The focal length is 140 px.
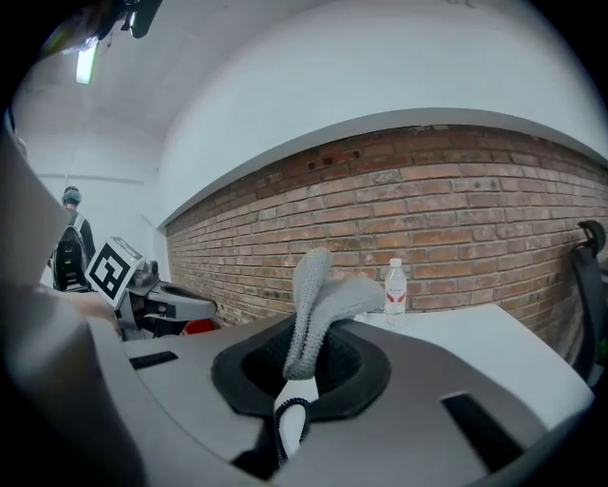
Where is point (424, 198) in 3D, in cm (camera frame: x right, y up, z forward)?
(41.5, 15.5, 40.5)

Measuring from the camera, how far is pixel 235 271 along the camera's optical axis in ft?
2.79

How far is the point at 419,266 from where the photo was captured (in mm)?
424

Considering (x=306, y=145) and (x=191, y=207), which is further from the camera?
(x=191, y=207)

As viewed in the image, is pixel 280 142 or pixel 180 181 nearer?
pixel 280 142

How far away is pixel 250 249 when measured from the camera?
77.6 centimetres

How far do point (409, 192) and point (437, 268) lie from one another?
0.937 feet

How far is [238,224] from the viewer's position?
0.81 meters

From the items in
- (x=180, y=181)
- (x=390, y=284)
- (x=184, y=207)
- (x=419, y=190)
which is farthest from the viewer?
(x=184, y=207)

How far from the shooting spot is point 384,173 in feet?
1.51

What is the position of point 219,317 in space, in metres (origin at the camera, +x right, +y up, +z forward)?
(-0.704, -0.615, 1.009)

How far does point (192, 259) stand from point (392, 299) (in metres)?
1.57

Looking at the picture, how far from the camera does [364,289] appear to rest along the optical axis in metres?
0.10

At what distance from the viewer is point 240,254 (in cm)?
81.5

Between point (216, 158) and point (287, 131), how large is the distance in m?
0.49

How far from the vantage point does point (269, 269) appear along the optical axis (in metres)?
0.72

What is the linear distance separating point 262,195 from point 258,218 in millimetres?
122

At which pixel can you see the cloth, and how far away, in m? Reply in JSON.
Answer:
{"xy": [319, 290], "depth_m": 0.104}
